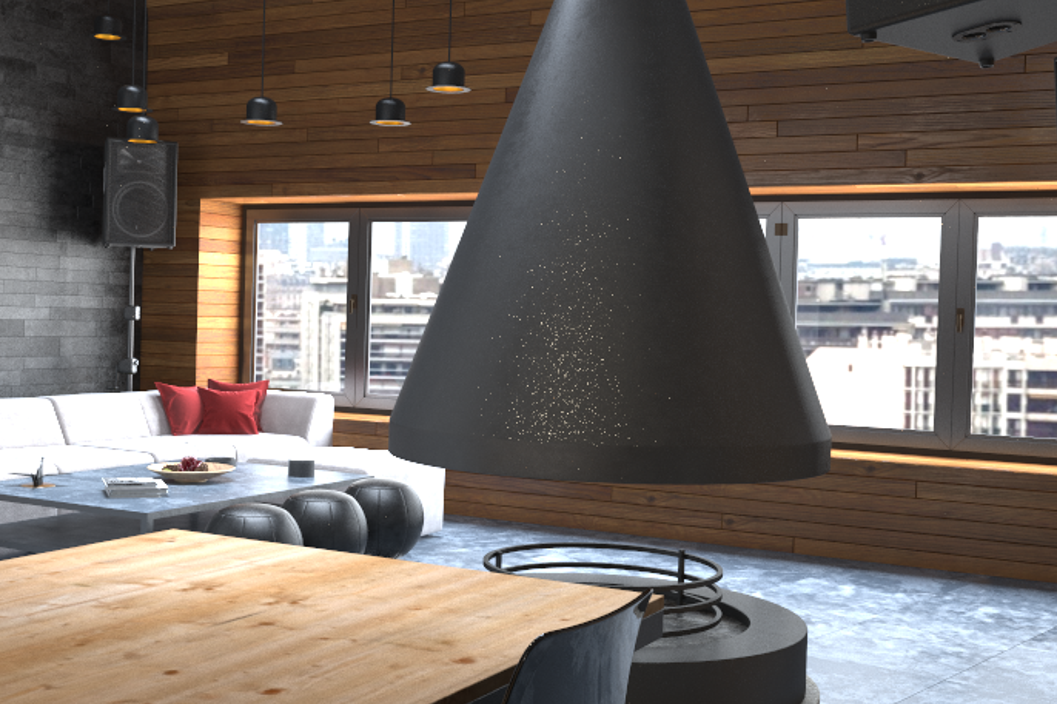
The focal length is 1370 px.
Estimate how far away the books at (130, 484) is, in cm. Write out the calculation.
Edge pixels: (104, 485), (164, 483)
Actual size ≈ 25.3 cm
Apparent size = √((164 − 104)² + (485 − 483)²) = 60 px
Depth = focal length × actual size / apparent size = 1370 × 25.3 / 60 = 577.7 cm
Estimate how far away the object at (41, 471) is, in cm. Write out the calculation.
Edge pixels: (8, 477), (63, 473)
Actual size ≈ 23.7 cm
Apparent size = √((63 − 8)² + (477 − 473)²) = 55 px
Depth = focal length × actual size / apparent size = 1370 × 23.7 / 55 = 590.3 cm
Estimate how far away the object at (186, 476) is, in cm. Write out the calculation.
Edge pixels: (149, 471), (235, 468)
Actual size ≈ 39.5 cm
Apparent size = √((235 − 149)² + (471 − 468)²) = 86 px
Depth = focal length × actual size / apparent size = 1370 × 39.5 / 86 = 629.2 cm
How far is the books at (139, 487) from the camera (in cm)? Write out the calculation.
Edge pixels: (105, 487), (167, 486)
Actual size ≈ 26.4 cm
Apparent size = √((167 − 105)² + (487 − 486)²) = 62 px
Depth = focal length × actual size / apparent size = 1370 × 26.4 / 62 = 583.4 cm
